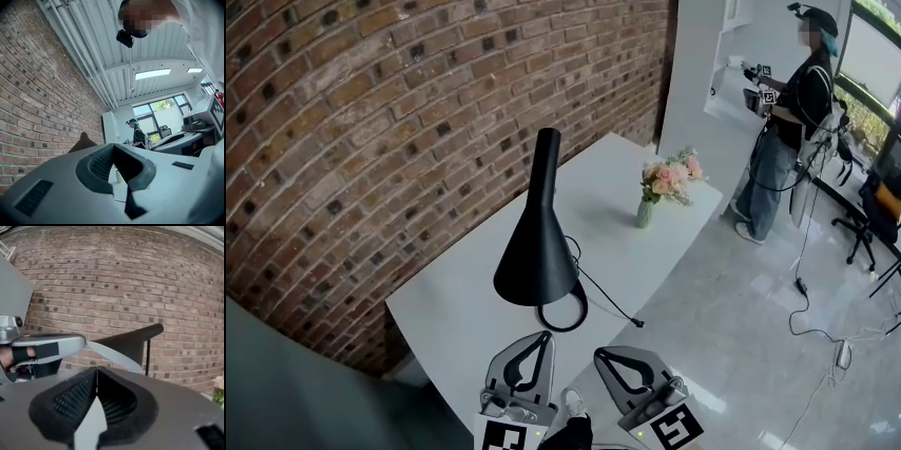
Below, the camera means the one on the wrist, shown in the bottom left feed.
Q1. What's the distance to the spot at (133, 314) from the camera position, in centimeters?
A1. 78.1 cm

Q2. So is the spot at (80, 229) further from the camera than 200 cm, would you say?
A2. No

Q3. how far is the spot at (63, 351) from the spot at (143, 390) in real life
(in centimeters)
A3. 11.6 cm

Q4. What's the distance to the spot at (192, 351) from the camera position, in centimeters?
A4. 81.9 cm

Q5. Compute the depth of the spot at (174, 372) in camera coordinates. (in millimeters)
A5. 803 mm

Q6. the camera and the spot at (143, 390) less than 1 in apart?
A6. No

